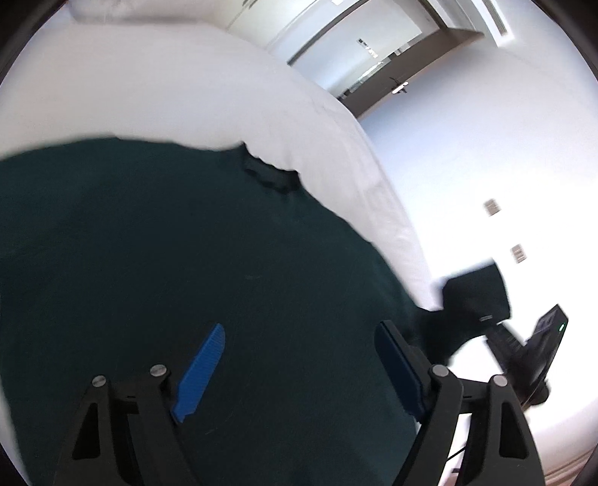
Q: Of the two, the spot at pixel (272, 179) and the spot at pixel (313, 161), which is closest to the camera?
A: The spot at pixel (272, 179).
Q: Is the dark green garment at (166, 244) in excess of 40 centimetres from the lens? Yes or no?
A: No.
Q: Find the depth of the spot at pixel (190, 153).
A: Around 23.4 centimetres.
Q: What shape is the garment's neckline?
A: The neckline is a rounded, curved opening.
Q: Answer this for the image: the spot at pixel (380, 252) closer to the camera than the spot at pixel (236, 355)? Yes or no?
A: No.
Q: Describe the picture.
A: A dark green garment lies spread out on a white covered surface, with black gripper fingers in the foreground and another gripper near its sleeve on the right.
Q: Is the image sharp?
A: No, it's somewhat blurry.
